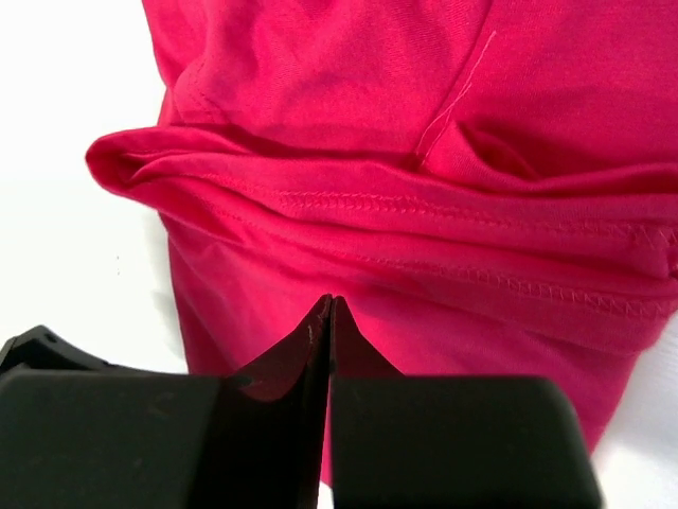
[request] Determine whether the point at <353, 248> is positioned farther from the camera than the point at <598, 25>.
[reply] Yes
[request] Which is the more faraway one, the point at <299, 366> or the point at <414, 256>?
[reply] point at <414, 256>
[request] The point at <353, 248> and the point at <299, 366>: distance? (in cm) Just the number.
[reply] 7.4
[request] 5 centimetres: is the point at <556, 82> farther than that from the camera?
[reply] Yes
